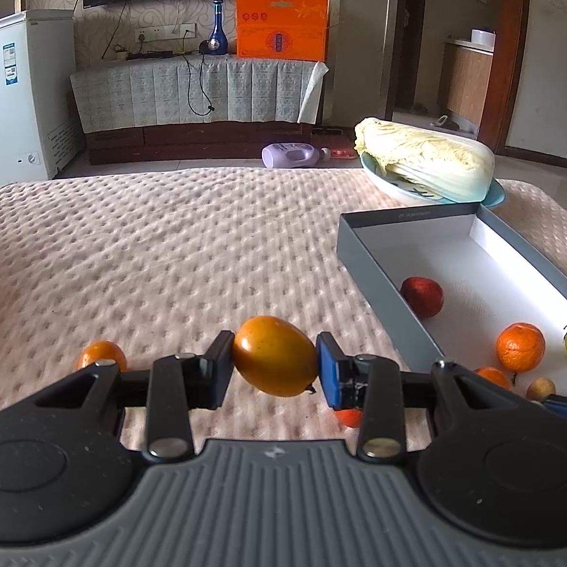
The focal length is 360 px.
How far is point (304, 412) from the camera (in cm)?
20.4
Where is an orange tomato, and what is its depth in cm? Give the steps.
Pixel: (275, 363)
Edge pixels: (236, 333), (314, 381)
Size in the image = sqrt((314 - 236)**2 + (381 - 333)**2) = 92 px
True size ~ 3.6 cm
Depth = focal length * true size / size in the image = 360 * 3.6 / 92 = 14.1 cm
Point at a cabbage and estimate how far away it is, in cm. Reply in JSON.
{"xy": [427, 162], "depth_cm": 41.6}
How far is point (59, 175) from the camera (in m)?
1.629
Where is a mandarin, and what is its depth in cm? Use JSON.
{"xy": [520, 347], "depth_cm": 20.2}
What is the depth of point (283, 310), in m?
0.275
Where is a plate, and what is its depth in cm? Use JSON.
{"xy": [497, 193], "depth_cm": 41.1}
